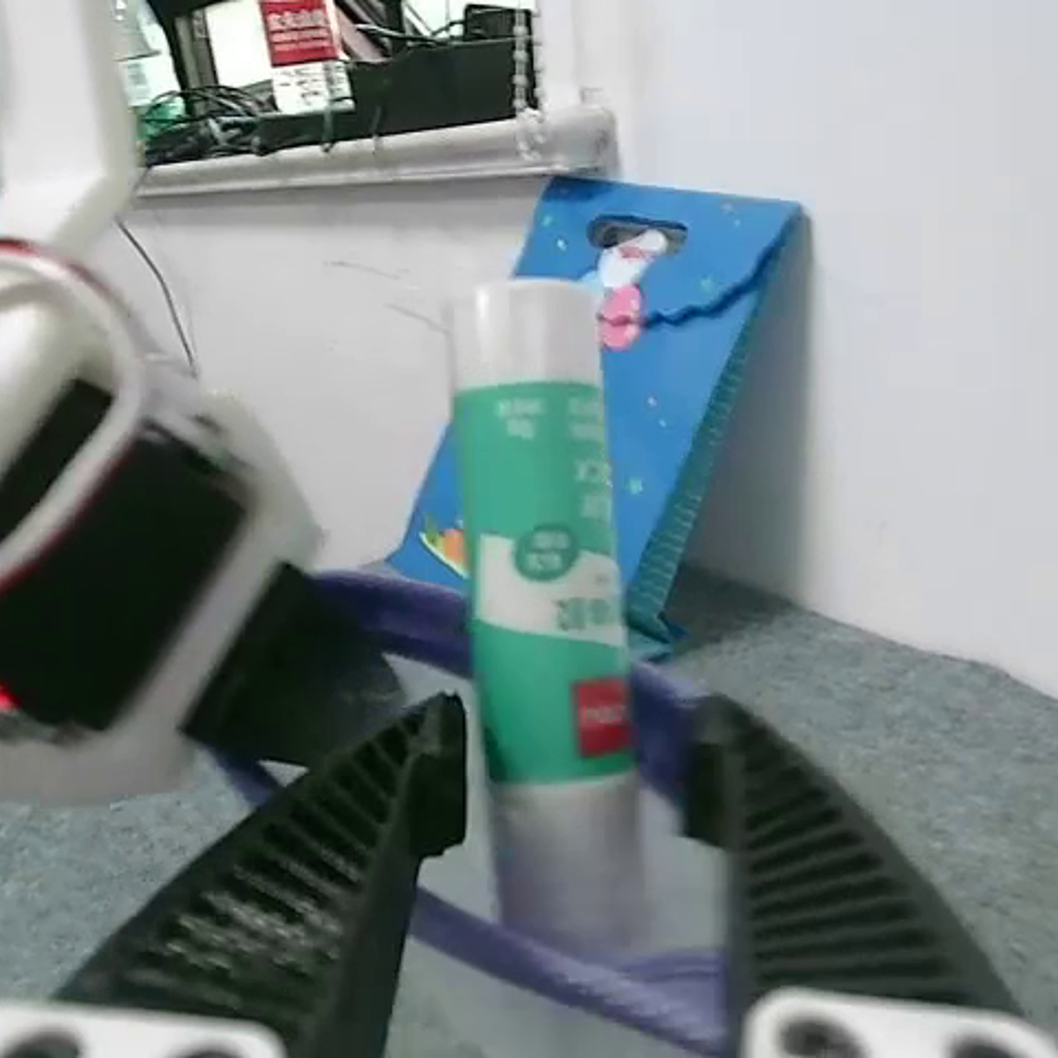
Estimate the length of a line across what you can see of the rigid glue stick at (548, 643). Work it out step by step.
Physical size ~ 8.3 cm
Edge pixels: (517, 280), (575, 952)
Apparent size = sqrt((575 - 517)**2 + (952 - 280)**2) = 674 px
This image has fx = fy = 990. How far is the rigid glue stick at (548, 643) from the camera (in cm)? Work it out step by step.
Distance = focal length * physical size / apparent size = 990 * 8.3 / 674 = 12.2 cm
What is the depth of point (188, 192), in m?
1.026
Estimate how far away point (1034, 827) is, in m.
0.386
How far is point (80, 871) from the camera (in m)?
0.425
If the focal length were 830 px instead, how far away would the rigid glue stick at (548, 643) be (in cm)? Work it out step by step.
Distance = focal length * physical size / apparent size = 830 * 8.3 / 674 = 10.2 cm
